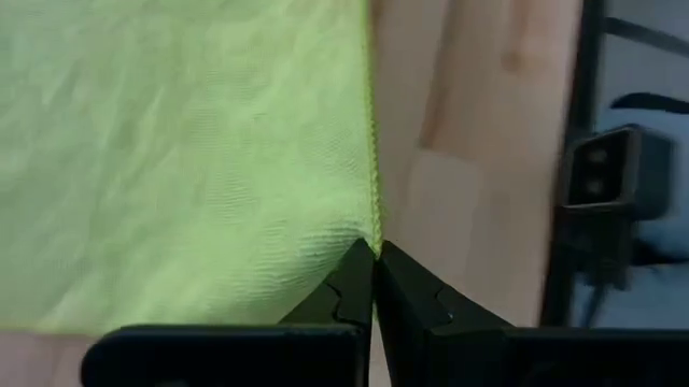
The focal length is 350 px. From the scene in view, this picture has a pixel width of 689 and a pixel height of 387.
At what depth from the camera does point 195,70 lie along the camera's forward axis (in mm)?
191

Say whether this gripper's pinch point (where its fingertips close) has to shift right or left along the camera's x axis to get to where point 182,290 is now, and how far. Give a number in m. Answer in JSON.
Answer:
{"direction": "left", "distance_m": 0.092}

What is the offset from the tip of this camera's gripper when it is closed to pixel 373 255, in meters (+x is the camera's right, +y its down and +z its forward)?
(-0.003, -0.004, -0.018)

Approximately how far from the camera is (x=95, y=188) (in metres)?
0.18

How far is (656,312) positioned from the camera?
208 millimetres

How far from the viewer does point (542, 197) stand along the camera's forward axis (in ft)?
0.72

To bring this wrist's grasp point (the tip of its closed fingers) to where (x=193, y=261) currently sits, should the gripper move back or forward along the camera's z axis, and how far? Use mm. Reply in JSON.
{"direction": "forward", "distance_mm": 67}

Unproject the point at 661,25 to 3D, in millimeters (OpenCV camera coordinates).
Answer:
(226, -124, 249)

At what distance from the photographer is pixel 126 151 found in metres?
0.18

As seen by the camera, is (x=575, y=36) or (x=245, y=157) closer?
(x=245, y=157)

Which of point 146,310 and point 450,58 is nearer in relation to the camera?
point 146,310

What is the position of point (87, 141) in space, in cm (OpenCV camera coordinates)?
(-13.4, -2.9, 17.8)

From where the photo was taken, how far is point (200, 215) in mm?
182

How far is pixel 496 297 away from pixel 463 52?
158 millimetres

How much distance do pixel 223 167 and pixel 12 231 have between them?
10.3 centimetres

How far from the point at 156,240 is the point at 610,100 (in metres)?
0.30

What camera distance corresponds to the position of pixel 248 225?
0.18m

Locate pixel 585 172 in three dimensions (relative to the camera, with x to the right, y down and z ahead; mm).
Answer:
(138, -14, 200)

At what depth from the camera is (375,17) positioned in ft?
0.74

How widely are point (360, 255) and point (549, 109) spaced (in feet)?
0.67

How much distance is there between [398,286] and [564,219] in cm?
18.8

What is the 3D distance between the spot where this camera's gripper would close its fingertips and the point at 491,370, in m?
0.07

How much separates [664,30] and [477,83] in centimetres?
15.2

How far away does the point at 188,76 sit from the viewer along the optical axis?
0.625 ft
